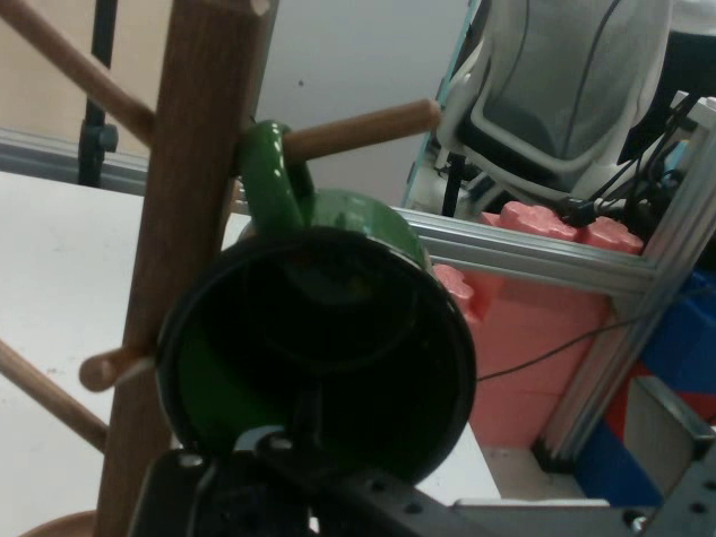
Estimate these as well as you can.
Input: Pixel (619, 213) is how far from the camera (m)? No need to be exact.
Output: 1.36 m, roughly.
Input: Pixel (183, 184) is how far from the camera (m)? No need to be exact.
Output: 0.19 m, roughly.
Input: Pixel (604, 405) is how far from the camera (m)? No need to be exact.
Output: 1.38 m, roughly.
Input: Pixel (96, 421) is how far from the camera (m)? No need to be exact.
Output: 0.26 m, roughly.
